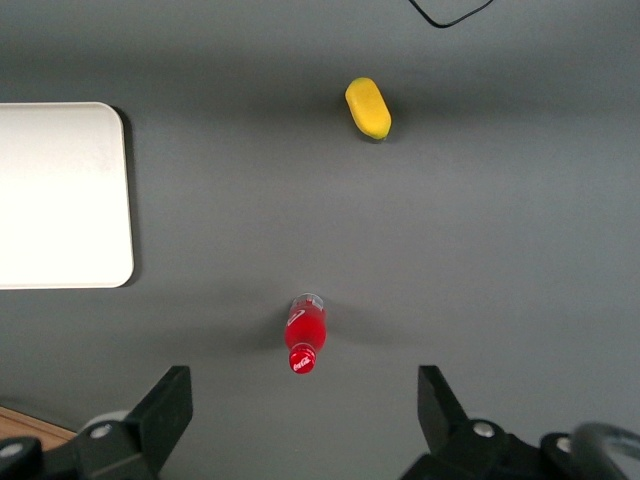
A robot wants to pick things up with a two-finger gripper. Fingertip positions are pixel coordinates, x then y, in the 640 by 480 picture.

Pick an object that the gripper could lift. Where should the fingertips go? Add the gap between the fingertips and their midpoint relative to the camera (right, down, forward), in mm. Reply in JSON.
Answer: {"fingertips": [[281, 342], [325, 346]], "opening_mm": 50, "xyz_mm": [-24, 117, 435]}

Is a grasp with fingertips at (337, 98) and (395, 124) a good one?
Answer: Yes

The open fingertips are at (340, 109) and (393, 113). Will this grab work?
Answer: Yes

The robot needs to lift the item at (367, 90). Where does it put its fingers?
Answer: [[346, 122], [386, 102]]

